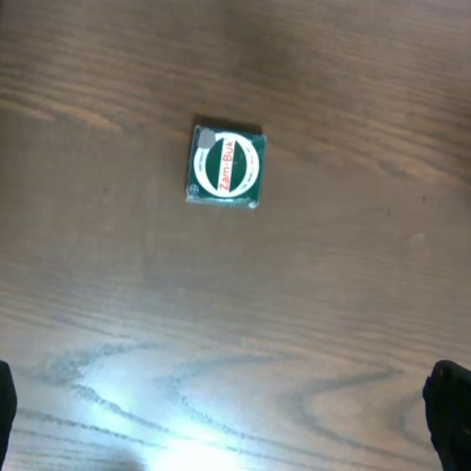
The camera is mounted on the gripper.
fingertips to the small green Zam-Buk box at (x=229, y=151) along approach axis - 28.8 centimeters
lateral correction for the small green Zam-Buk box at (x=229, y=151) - right
